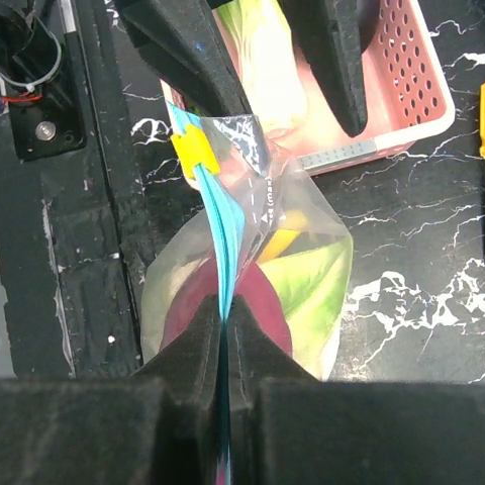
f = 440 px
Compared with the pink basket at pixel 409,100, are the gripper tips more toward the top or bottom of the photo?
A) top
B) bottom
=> B
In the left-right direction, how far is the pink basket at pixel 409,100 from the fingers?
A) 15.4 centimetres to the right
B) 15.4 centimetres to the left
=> A
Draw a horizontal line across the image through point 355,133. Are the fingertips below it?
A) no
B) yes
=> B
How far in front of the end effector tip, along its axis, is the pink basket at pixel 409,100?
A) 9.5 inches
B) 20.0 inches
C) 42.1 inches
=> A
